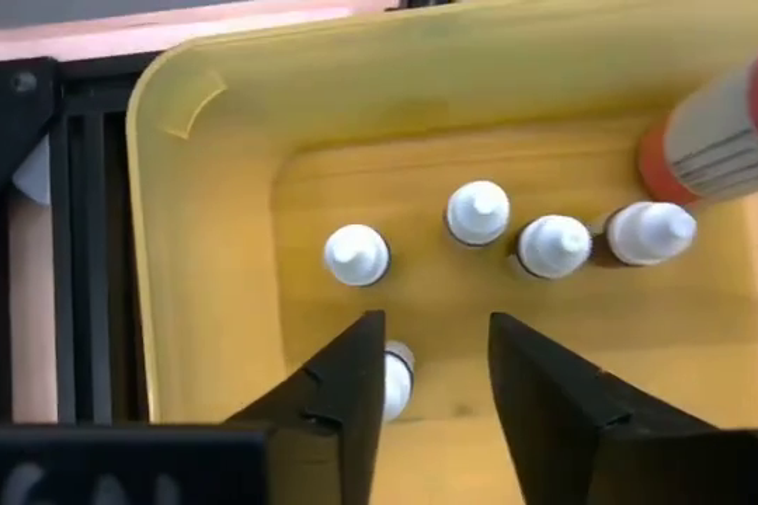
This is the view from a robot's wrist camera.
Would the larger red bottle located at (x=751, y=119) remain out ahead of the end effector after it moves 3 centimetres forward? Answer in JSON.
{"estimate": false}
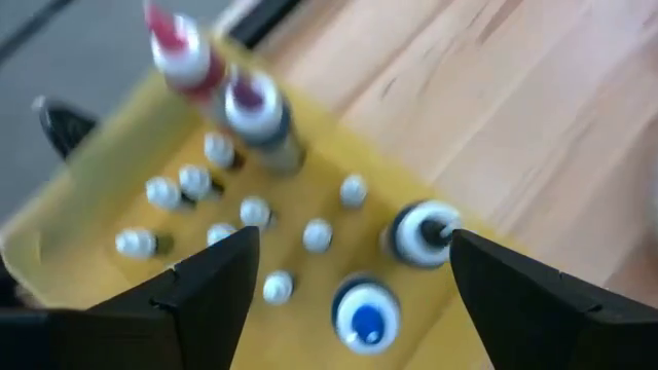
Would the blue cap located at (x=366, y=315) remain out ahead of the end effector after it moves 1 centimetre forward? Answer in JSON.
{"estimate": true}
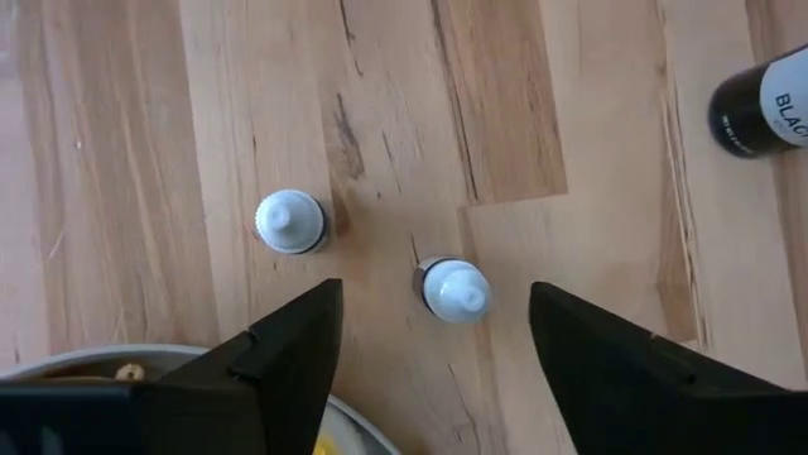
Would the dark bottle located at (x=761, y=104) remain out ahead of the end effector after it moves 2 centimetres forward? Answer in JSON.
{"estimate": true}
